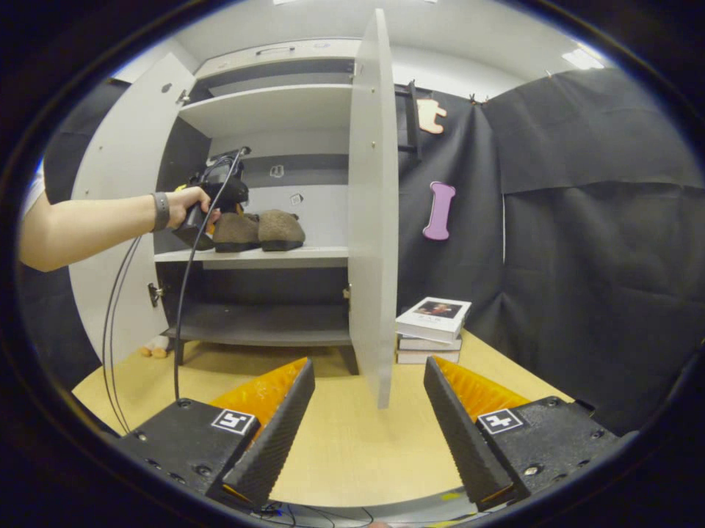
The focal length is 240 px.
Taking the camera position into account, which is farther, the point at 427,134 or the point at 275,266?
the point at 427,134

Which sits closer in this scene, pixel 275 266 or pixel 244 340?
pixel 244 340

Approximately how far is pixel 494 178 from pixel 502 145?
0.230 metres

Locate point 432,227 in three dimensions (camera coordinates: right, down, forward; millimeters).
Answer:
(350, -184, 986)

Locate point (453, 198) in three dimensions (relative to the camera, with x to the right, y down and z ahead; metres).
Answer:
(0.461, -0.348, 0.977)

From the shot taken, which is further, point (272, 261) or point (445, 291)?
point (445, 291)

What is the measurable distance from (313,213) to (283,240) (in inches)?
11.71

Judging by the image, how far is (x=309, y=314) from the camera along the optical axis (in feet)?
1.931

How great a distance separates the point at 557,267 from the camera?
69.5 cm

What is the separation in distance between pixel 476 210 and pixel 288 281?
0.902 meters

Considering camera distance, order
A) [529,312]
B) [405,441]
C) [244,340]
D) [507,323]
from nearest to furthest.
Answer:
[405,441]
[244,340]
[529,312]
[507,323]

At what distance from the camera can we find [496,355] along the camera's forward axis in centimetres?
55.2

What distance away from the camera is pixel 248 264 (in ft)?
2.308

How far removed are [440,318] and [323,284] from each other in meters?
0.371

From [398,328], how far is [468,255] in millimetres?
615

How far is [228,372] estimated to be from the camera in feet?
1.511

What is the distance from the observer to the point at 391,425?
31.9cm

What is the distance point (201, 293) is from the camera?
0.660m

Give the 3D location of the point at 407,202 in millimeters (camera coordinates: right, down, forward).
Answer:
(237, -303, 968)

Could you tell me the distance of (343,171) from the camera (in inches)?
27.18

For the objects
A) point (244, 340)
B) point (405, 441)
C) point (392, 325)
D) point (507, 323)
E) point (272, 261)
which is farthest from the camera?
point (507, 323)

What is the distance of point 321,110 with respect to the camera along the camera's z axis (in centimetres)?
53.0

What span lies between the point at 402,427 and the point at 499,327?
1008 mm
